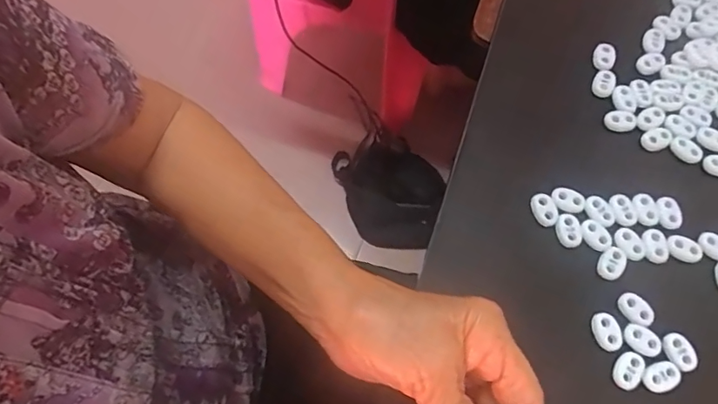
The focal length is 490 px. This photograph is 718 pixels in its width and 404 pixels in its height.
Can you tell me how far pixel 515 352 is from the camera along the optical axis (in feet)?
0.763

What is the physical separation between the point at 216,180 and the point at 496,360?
19.6cm

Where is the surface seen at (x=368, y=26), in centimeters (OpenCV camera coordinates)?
(1.8, -32.6, 92.1)

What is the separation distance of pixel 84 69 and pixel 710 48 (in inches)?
17.05

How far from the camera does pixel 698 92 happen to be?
362 millimetres

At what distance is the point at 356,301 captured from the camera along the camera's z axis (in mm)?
241

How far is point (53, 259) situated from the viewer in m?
0.241

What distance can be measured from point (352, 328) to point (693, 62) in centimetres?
33.2

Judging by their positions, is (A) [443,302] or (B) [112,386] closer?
(A) [443,302]

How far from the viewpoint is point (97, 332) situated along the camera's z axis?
0.257 m

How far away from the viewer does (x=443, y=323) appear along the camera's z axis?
23.1cm

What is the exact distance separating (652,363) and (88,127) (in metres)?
0.359

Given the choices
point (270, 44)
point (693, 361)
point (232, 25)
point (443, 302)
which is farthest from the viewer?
point (232, 25)

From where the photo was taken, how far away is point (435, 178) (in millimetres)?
1111

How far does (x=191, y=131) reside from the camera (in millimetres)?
346

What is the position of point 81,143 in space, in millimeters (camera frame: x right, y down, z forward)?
(-158, -34, 286)

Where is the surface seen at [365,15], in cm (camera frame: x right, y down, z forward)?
(1.3, -33.9, 90.0)

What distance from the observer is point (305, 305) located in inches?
10.29

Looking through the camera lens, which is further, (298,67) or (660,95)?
(298,67)

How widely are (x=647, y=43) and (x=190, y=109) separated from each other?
34.9 centimetres

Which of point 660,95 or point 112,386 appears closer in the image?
point 112,386

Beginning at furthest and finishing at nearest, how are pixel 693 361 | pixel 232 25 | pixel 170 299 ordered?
1. pixel 232 25
2. pixel 170 299
3. pixel 693 361

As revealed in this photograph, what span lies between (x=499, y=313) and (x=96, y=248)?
8.45 inches
